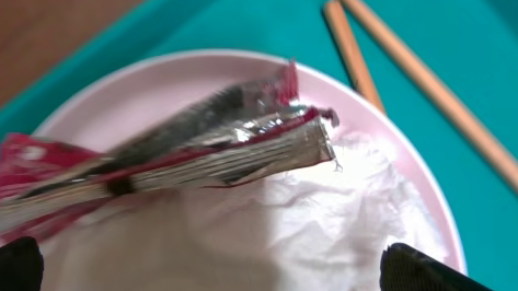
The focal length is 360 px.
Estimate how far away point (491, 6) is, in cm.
16.0
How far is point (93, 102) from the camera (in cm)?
14.2
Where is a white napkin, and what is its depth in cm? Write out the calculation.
Location: (252, 255)
Opposite edges: (68, 234), (436, 228)
Size in pixels = sqrt((436 - 68)^2 + (234 - 228)^2) = 368 px
Physical size ≈ 15.0 cm
Distance = focal length * physical size / size in pixels = 360 * 15.0 / 368 = 14.7 cm
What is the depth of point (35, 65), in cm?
16.7
